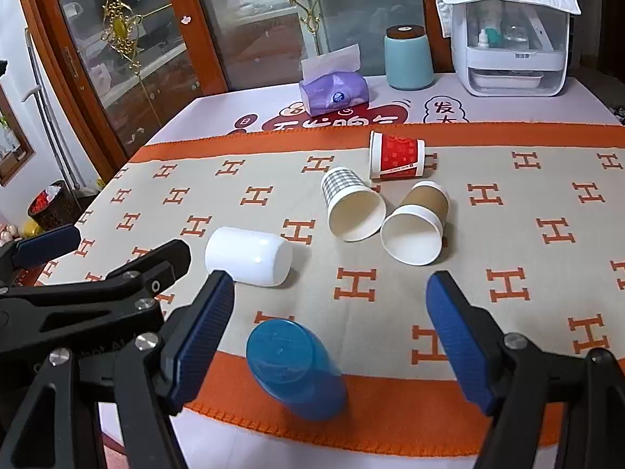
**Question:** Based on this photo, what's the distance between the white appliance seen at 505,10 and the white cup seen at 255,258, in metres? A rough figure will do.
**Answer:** ~0.64 m

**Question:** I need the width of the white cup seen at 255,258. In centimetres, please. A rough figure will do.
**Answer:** ~6 cm

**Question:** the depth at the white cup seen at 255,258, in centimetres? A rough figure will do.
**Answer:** ~35 cm

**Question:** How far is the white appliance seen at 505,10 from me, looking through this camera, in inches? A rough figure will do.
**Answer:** ~21 in

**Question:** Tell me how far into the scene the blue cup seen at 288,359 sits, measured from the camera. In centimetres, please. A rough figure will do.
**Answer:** ~21 cm

